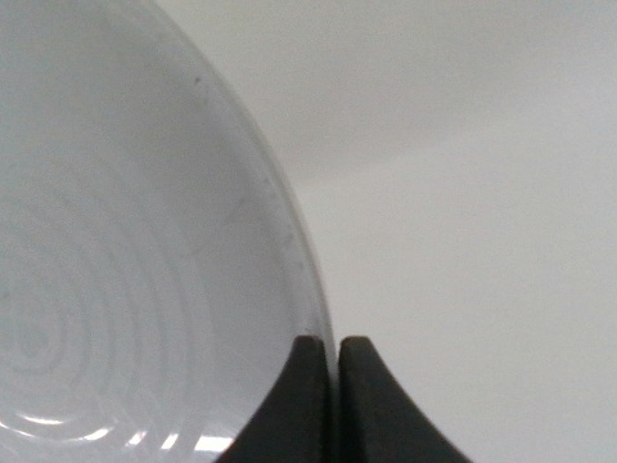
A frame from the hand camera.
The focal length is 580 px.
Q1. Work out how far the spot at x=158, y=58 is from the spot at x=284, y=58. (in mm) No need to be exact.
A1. about 51 millimetres

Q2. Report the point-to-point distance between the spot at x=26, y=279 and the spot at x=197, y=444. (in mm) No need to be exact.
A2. about 57 millimetres

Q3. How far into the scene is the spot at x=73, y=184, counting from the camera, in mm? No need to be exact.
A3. about 131 millimetres

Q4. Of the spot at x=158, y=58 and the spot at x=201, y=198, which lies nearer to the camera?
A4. the spot at x=201, y=198

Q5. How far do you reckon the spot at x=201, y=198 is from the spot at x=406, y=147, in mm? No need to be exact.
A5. about 118 millimetres

